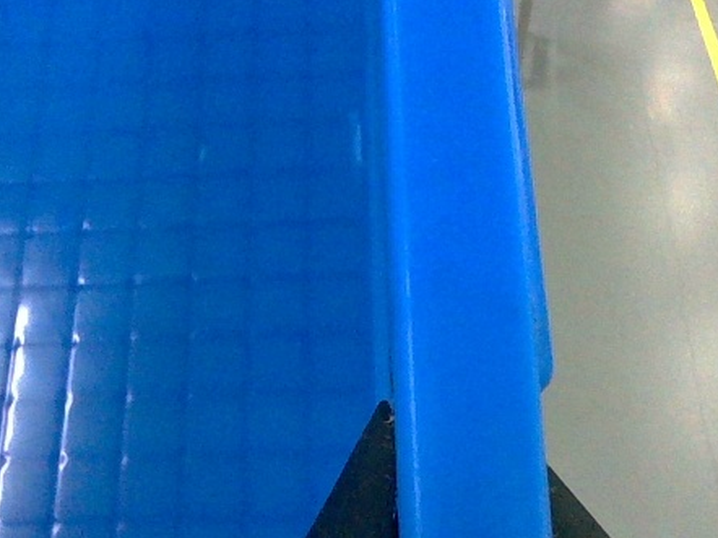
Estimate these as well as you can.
### The point @ column 104, row 303 is how far from the camera? Use mm. A rough figure will do.
241

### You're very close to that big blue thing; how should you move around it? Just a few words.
Slowly, avoiding bumping its edge.

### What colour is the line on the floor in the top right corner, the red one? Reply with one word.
Yellow

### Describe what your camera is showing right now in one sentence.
A large, shiny blue object with a grid-like pattern fills most of the view, with a blurry blue vertical strip in front of it, dark pointed shapes at the bottom, and a pale floor on the right.

### Checking: how far is the point at column 442, row 212 from my camera right now? Use mm. A rough figure will do.
76

